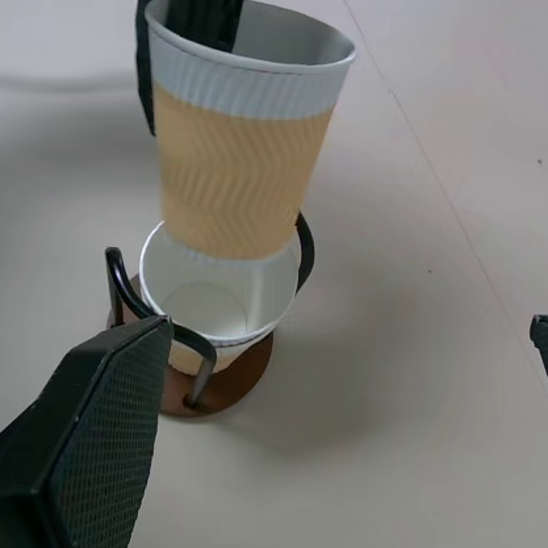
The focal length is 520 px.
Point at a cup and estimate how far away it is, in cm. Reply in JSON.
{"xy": [243, 116], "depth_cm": 16.5}
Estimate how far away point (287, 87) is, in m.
0.159
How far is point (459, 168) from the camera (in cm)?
46.9
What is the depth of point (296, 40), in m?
0.203
